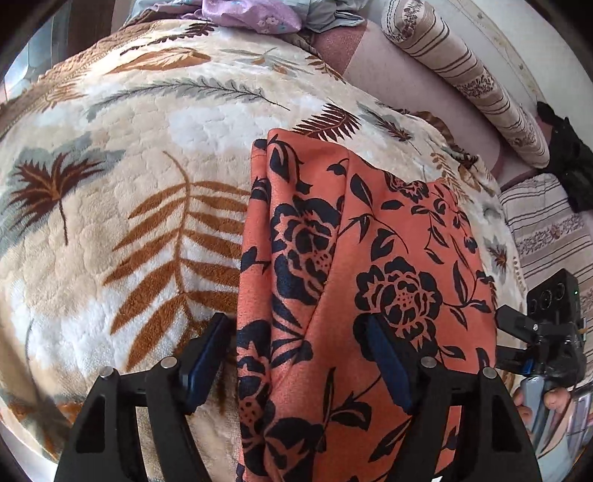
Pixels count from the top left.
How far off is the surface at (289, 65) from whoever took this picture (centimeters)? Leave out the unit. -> 35
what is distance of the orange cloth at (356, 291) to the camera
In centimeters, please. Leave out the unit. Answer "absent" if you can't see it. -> 11
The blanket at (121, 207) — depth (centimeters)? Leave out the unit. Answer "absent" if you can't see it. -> 12
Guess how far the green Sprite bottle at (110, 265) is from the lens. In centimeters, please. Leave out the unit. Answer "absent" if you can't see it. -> absent
